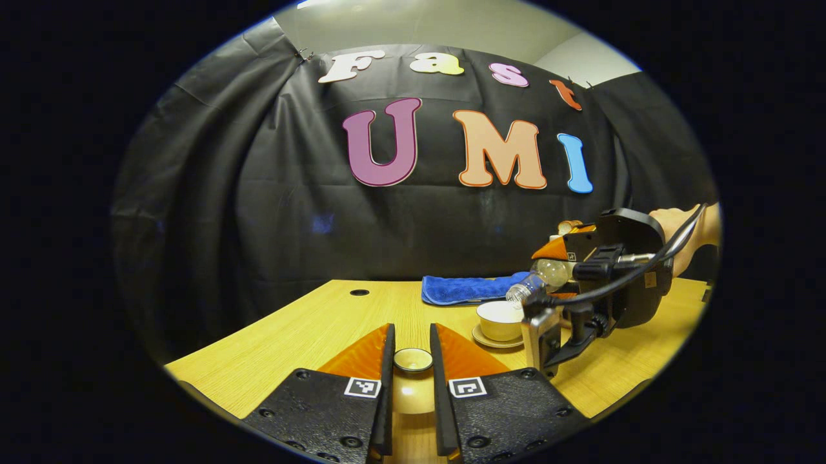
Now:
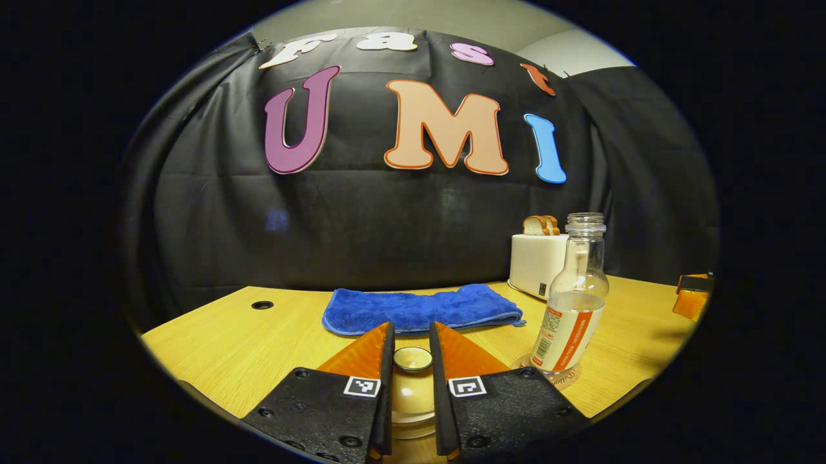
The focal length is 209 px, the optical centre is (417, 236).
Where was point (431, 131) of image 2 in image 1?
[490, 156]
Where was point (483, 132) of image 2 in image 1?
[527, 154]
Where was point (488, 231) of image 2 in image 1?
[531, 233]
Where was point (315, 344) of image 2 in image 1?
[423, 317]
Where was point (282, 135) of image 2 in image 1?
[369, 153]
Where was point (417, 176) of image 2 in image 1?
[480, 190]
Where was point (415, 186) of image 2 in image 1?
[479, 198]
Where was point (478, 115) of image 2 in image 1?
[523, 139]
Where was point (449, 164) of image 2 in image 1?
[504, 181]
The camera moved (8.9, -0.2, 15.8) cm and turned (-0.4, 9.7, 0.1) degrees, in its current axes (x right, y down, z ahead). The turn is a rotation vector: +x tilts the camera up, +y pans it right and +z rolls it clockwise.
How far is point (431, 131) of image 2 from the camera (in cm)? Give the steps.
In image 1: (490, 156)
Lens distortion: too large to triangulate
Depth by eye ≈ 42.6 cm
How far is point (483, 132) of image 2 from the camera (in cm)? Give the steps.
In image 1: (527, 154)
Lens distortion: too large to triangulate
Depth by eye ≈ 46.3 cm
